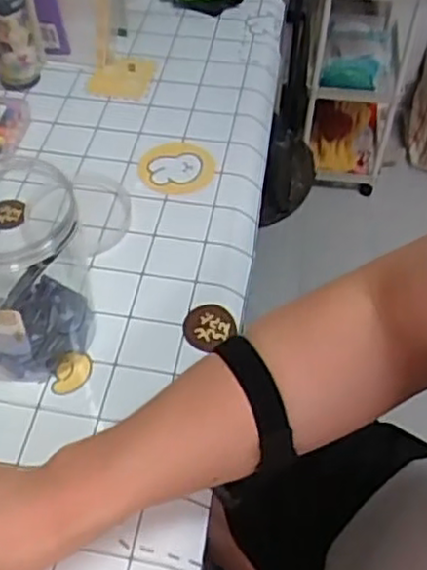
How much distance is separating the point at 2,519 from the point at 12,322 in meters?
0.152

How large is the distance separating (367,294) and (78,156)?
410mm

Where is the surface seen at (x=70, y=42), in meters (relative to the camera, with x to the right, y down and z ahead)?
(-0.177, -0.300, 0.837)

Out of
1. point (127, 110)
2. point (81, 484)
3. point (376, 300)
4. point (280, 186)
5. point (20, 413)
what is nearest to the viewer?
point (81, 484)

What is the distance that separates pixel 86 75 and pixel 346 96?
3.137 feet

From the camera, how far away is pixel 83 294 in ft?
1.984

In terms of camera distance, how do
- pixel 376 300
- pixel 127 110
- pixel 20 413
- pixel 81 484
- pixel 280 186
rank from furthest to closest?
pixel 280 186, pixel 127 110, pixel 20 413, pixel 376 300, pixel 81 484

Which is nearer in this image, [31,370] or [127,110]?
[31,370]

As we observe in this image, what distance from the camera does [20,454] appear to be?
0.514 meters

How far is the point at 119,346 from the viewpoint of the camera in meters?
0.575

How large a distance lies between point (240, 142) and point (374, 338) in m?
0.381

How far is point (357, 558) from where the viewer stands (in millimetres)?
516

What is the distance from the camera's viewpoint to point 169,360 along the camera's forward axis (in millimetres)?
568

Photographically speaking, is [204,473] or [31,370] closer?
[204,473]

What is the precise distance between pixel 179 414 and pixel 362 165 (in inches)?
61.53

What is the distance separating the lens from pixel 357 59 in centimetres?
165.0

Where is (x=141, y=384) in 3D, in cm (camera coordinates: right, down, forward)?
(-5.8, 7.9, 55.4)

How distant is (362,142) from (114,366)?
1.479 metres

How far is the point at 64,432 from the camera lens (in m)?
0.527

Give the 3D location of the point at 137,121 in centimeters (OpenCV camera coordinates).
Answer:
(-8.6, -18.6, 77.8)

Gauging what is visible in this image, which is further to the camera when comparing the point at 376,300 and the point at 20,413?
the point at 20,413

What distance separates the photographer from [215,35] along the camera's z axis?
90.4 centimetres

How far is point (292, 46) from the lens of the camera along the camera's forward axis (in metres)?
1.765
